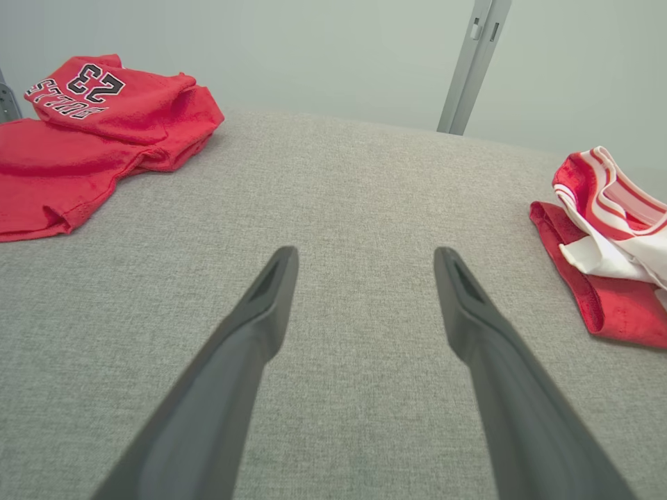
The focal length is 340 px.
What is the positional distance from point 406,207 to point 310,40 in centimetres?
48.0

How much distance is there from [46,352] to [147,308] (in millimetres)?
48

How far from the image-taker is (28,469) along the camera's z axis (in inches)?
5.57

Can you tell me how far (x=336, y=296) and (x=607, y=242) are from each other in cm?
18.8

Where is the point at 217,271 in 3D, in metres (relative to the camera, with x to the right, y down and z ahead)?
(-0.071, 0.013, 0.215)

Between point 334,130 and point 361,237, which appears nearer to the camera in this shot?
point 361,237

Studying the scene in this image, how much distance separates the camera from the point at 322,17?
57.8cm

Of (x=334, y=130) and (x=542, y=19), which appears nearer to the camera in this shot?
(x=334, y=130)

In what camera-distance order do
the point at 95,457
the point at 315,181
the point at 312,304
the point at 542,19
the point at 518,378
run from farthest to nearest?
the point at 542,19 > the point at 315,181 > the point at 312,304 > the point at 95,457 > the point at 518,378

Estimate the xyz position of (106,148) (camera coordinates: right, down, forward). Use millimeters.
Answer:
(-170, -77, 259)

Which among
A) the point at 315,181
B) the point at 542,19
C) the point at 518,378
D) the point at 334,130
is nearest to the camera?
the point at 518,378

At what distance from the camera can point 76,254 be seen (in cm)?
21.3

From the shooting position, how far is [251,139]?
341 mm

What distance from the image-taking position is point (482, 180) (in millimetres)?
338

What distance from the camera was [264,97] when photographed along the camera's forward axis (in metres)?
0.675

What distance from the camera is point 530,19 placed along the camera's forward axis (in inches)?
21.29

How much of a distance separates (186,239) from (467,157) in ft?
0.998

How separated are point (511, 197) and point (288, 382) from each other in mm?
270

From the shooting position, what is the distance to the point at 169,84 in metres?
0.298

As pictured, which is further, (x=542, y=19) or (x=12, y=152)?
(x=542, y=19)

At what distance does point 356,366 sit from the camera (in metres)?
0.184

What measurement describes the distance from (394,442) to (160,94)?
30.9cm

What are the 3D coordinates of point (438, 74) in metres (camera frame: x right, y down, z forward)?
(0.198, -0.332, 0.617)
